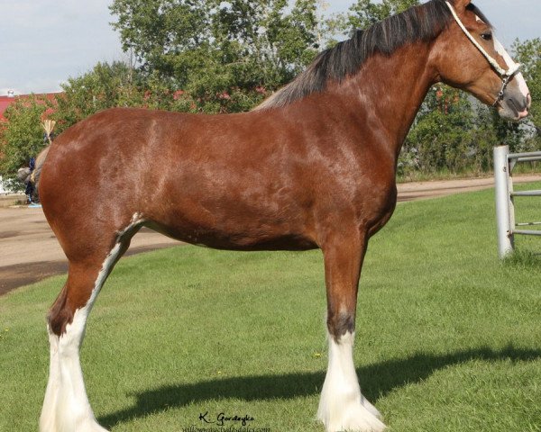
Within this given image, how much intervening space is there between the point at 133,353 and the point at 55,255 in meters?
10.7

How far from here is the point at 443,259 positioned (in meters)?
12.6

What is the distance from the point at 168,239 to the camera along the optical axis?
64.6 ft

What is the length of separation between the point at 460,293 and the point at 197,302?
12.0 ft

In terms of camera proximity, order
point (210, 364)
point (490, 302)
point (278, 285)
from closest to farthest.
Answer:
point (210, 364)
point (490, 302)
point (278, 285)

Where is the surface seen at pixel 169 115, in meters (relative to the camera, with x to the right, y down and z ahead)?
(-0.70, -0.69, 5.36)

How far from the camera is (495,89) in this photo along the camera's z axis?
5305 millimetres

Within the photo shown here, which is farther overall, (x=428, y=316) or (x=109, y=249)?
(x=428, y=316)

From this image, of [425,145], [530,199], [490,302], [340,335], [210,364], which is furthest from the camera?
[425,145]

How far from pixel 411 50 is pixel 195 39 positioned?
56830 millimetres

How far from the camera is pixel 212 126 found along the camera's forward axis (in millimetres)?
5227

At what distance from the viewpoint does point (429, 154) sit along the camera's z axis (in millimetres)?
36500

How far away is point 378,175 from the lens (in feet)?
16.6

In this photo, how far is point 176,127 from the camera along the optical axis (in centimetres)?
525

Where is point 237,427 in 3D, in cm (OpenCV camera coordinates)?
(-22, 144, 530)

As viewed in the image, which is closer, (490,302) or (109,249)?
(109,249)

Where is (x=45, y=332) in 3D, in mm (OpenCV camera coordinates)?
(-2663, 1382, 9234)

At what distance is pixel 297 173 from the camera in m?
5.04

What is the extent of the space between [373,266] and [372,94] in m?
7.82

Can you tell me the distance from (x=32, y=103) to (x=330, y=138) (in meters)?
40.7

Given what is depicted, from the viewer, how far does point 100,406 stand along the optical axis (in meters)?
6.00

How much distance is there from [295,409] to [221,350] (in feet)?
7.09

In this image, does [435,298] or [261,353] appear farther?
[435,298]
